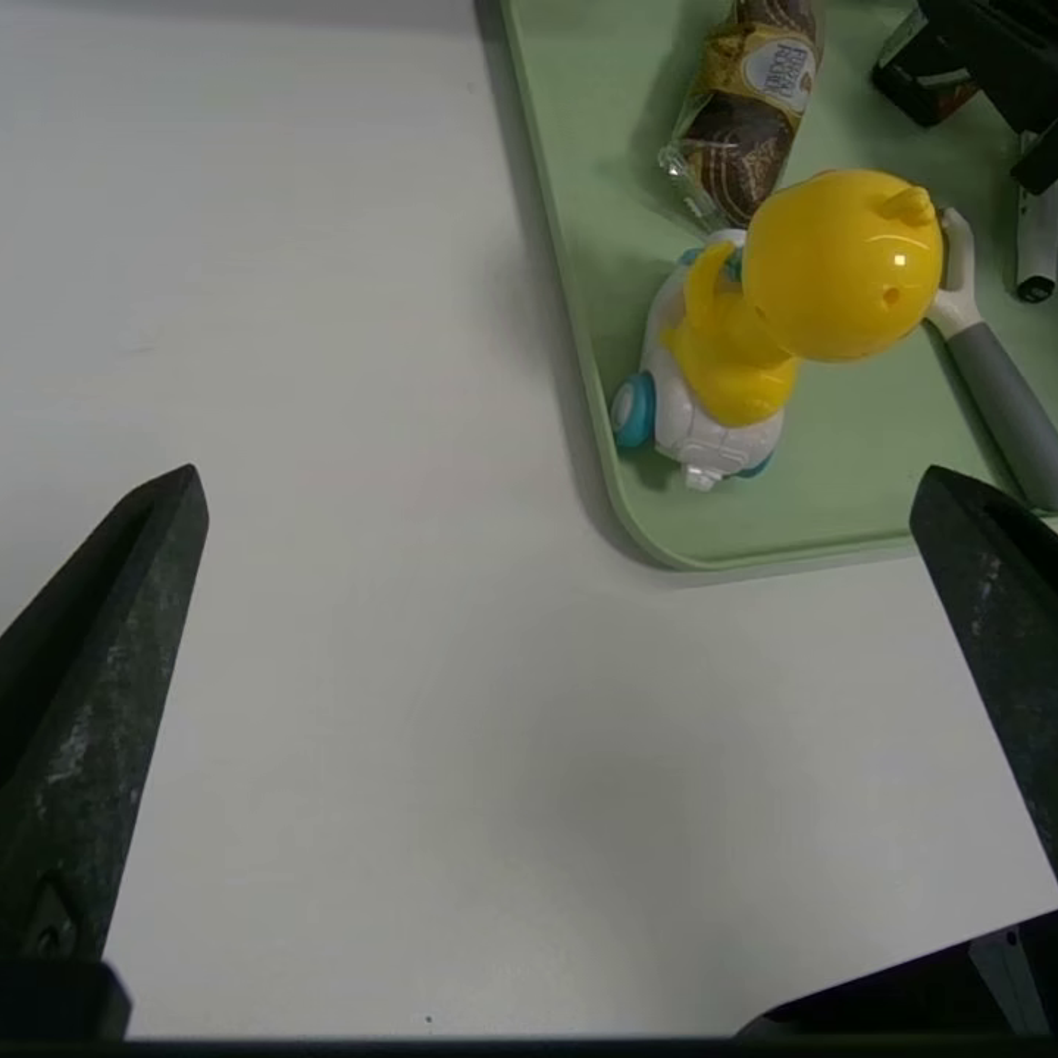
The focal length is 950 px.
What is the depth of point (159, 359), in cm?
29.5
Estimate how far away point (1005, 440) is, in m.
0.390
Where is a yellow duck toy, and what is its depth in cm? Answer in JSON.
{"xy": [807, 288], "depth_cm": 25.6}
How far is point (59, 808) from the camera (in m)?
0.077
